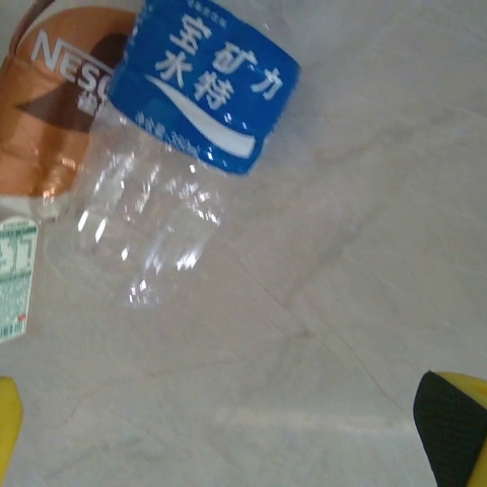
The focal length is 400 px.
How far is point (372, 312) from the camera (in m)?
0.177
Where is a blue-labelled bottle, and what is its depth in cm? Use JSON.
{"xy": [203, 85], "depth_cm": 13.1}
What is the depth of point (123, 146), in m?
0.152
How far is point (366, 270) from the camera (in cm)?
17.5
